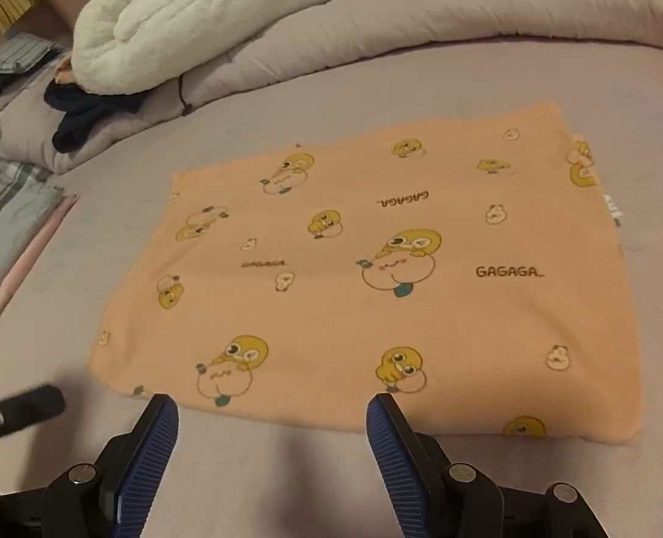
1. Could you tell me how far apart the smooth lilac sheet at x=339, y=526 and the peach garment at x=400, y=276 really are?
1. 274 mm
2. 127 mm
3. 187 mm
2. 127 mm
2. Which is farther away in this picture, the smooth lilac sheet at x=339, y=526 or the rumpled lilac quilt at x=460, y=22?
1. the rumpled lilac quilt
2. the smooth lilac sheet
1. the rumpled lilac quilt
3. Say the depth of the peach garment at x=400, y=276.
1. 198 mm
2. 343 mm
1. 198 mm
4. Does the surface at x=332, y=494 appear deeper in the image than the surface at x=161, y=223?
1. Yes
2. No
2. No
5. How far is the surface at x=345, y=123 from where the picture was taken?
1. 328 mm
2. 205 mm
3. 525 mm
1. 328 mm
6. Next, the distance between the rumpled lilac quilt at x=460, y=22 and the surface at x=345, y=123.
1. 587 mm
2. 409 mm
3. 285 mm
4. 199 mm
4. 199 mm
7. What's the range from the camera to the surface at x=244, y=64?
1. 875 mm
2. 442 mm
2. 442 mm
